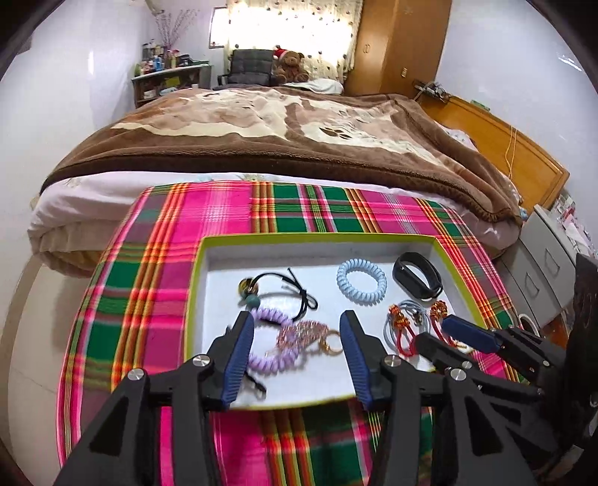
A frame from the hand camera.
**Does the point at (110,265) fall at a range of less than 5 inches from the camera?**
No.

**Which sits closer to the camera, the point at (325,293) or the point at (376,94), in this frame?**
The point at (325,293).

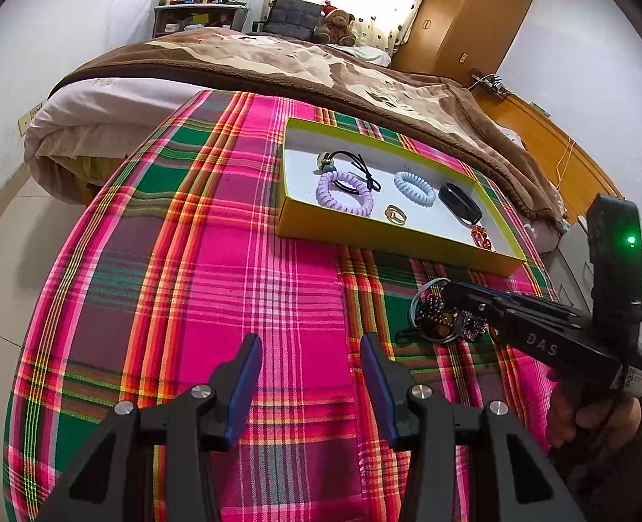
**Does the point at (206,312) fall at a range of less than 4 inches from the camera?**
No.

**Which sits closer to the camera, the point at (517,368) or the point at (109,147), in this frame?**
The point at (517,368).

